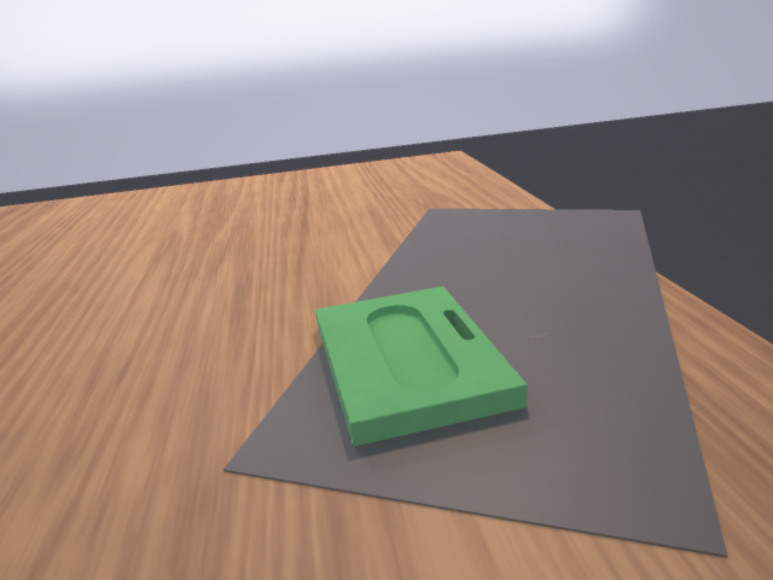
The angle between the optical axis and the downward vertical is 66°.
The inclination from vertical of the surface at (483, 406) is 0°.
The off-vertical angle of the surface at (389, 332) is 90°.
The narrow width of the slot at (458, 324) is 9 mm.
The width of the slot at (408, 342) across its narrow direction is 41 mm.
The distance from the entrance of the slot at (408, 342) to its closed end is 6 mm.
